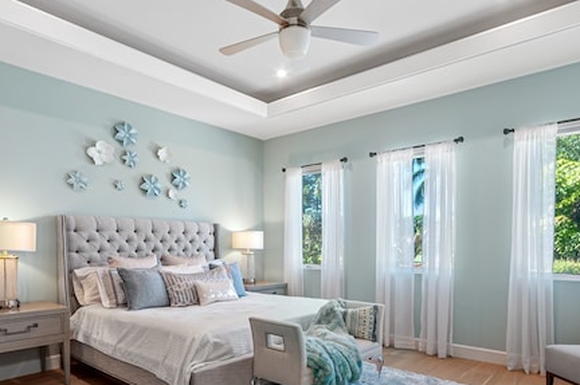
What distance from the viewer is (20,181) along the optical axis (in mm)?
3642

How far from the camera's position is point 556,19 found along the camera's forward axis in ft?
10.8

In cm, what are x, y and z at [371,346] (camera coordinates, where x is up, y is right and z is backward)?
(-124, 64, -324)

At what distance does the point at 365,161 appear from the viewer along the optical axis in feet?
17.2

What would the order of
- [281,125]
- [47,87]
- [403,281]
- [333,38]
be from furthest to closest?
[281,125] > [403,281] > [47,87] > [333,38]

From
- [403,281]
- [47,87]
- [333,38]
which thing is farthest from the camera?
[403,281]

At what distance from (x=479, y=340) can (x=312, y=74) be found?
331 centimetres

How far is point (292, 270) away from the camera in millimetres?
5738

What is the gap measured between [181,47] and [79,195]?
1784 millimetres

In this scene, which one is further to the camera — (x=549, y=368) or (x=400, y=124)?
(x=400, y=124)

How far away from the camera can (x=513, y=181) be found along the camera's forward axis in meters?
4.12

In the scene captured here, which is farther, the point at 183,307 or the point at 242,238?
the point at 242,238

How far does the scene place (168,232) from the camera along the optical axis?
4.70 m

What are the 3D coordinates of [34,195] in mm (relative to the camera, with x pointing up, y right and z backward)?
(-27, -2400, -3724)

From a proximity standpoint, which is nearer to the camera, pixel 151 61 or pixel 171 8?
pixel 171 8

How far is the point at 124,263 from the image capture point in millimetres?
3945

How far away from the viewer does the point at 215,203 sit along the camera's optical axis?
5.48m

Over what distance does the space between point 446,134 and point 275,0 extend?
2425mm

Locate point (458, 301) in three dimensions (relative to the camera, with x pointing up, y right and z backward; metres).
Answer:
(-1.16, 1.77, -4.37)

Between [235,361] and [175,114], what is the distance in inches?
132

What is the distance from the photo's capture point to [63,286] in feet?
12.1

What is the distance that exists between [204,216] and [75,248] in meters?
1.78

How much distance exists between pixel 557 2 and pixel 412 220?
2.34 m
